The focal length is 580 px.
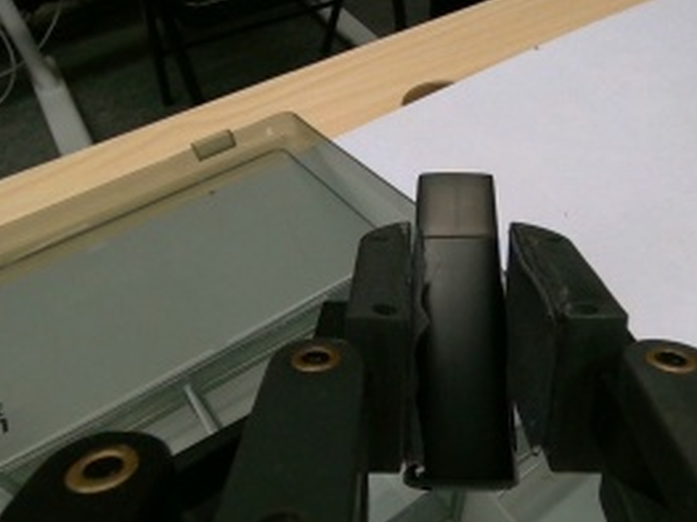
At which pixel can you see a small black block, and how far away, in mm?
(462, 327), 99 mm

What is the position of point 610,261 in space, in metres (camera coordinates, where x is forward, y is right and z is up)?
(0.226, 0.108, 0.000)

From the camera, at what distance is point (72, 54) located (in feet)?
5.343

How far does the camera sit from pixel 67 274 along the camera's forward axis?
0.804 feet

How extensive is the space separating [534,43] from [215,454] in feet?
1.210

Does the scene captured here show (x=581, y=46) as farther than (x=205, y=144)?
Yes

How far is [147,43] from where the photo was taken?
1.637 metres

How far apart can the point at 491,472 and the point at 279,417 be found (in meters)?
0.041

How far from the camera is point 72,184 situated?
318 millimetres

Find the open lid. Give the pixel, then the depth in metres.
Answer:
[112, 313], 0.228 metres

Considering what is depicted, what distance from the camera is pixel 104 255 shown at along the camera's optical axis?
250 mm

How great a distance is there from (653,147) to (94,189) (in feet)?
0.861

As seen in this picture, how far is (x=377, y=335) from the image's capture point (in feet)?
0.255

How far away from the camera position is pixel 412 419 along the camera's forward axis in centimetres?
9.0

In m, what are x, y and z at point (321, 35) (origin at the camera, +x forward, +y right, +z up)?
(1.602, -0.067, 0.614)

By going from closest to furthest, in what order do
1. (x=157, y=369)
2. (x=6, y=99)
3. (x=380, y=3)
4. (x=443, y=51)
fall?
(x=157, y=369) → (x=443, y=51) → (x=6, y=99) → (x=380, y=3)

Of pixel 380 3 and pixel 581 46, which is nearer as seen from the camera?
pixel 581 46

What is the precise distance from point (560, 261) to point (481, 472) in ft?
0.118

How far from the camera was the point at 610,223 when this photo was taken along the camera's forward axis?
0.238 meters
